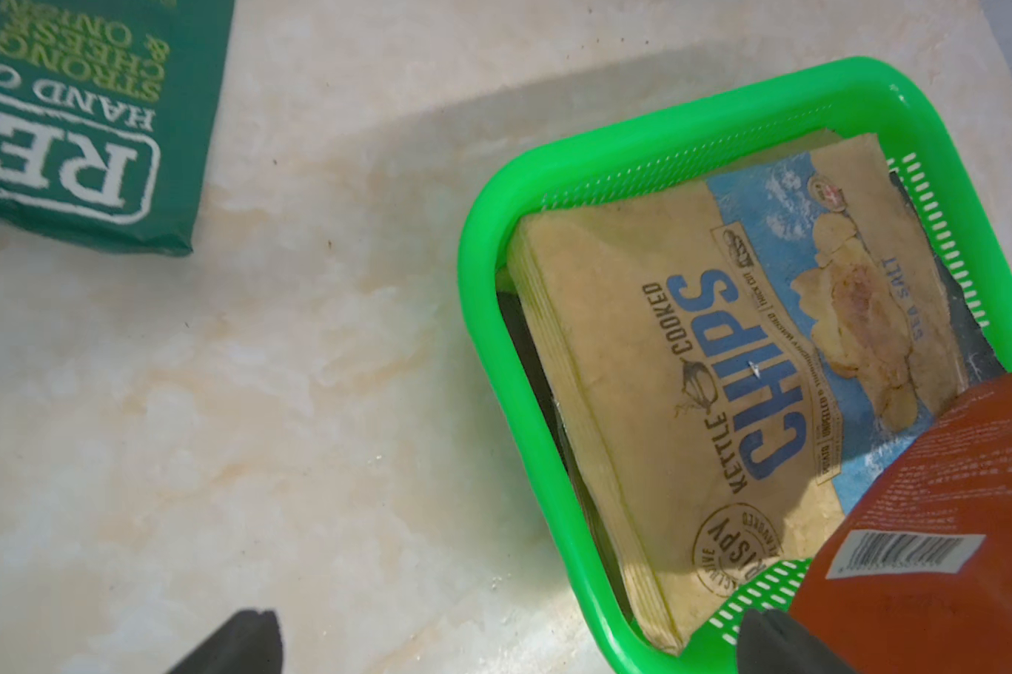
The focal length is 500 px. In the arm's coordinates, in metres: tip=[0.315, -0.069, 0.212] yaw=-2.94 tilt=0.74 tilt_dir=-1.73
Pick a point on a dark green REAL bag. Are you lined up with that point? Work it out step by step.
Dark green REAL bag: at (1, 15)
Spot straight below the gripper: (385, 510)
Error right in the picture ≈ -0.200 m
Error up in the picture ≈ 0.233 m
Picture right, in the arm's axes = (cos(yaw), sin(yaw)) = (cos(-2.94), sin(-2.94)) = (-0.980, -0.200)
Picture up, in the arm's axes = (-sin(yaw), cos(yaw)) = (0.200, -0.980)
Move = error right × picture right + error up × picture up = -0.200 × (-0.980, -0.200) + 0.233 × (0.200, -0.980) = (0.243, -0.188) m
Target = tip + move = (0.315, -0.069) + (0.243, -0.188) = (0.558, -0.257) m
Length of the move = √(0.243² + (-0.188)²) = 0.307 m
Lined up (within 0.02 m)? 0.307 ≥ 0.02, so no
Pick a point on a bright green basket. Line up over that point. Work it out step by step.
Bright green basket: at (637, 157)
Spot straight below the gripper: (385, 510)
Error right in the picture ≈ 0.116 m
Error up in the picture ≈ 0.172 m
Picture right, in the arm's axes = (cos(yaw), sin(yaw)) = (cos(-2.94), sin(-2.94)) = (-0.980, -0.200)
Picture up, in the arm's axes = (-sin(yaw), cos(yaw)) = (0.200, -0.980)
Move = error right × picture right + error up × picture up = 0.116 × (-0.980, -0.200) + 0.172 × (0.200, -0.980) = (-0.079, -0.192) m
Target = tip + move = (0.315, -0.069) + (-0.079, -0.192) = (0.236, -0.261) m
Length of the move = √((-0.079)² + (-0.192)²) = 0.208 m
Already lined up (within 0.02 m)? 0.208 ≥ 0.02, so no
